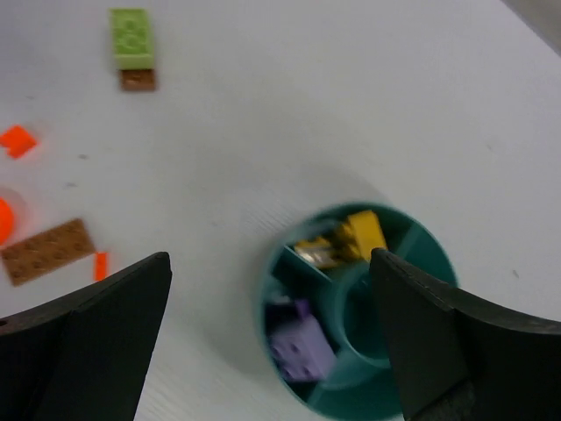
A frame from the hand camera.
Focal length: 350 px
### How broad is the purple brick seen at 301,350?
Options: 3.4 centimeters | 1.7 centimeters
3.4 centimeters

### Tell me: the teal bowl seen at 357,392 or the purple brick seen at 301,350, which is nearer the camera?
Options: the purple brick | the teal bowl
the purple brick

